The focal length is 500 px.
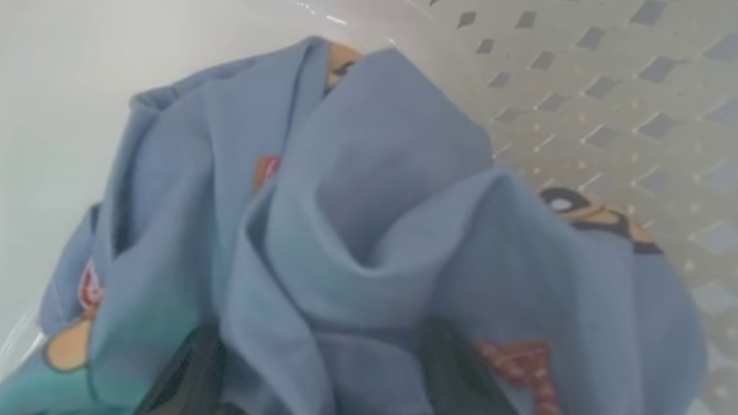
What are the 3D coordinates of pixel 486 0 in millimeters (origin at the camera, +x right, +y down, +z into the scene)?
(27, -48, 122)

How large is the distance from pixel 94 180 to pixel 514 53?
119 mm

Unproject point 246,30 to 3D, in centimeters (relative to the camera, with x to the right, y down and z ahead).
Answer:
(-3.5, -5.0, 14.5)

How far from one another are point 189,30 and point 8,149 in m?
0.06

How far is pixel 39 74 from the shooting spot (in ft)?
0.45

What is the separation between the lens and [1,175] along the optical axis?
13.5cm

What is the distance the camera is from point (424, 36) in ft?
0.46

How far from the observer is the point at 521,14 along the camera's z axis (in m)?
0.12

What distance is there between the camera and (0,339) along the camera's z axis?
0.444ft

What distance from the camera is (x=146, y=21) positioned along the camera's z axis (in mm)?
140

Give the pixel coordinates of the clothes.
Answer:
[379, 198]

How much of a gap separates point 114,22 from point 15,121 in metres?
0.04

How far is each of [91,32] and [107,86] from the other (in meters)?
0.01

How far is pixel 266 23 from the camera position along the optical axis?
0.476 ft

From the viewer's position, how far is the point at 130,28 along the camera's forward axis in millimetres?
139
